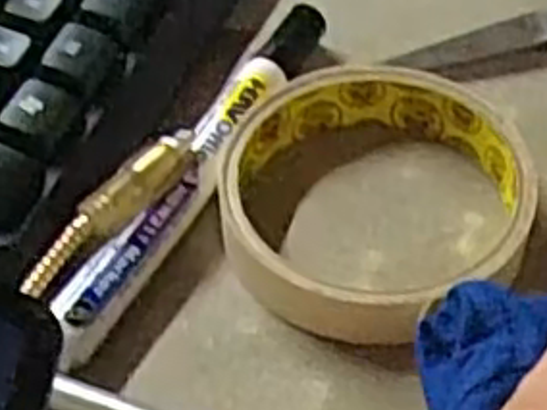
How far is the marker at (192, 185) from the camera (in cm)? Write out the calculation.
Edges: (322, 15), (61, 359)
Actual size across the view ~ 12.1 cm
Size in pixels = sqrt((322 - 61)**2 + (359 - 15)**2) = 432 px
Focal length ~ 1150 px
Distance = focal length * actual size / size in pixels = 1150 * 12.1 / 432 = 32.2 cm
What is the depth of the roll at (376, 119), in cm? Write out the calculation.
Edges: (216, 201), (539, 201)
Actual size across the view ~ 8.8 cm
Size in pixels = 539 - 216 = 323 px
Distance = focal length * actual size / size in pixels = 1150 * 8.8 / 323 = 31.3 cm
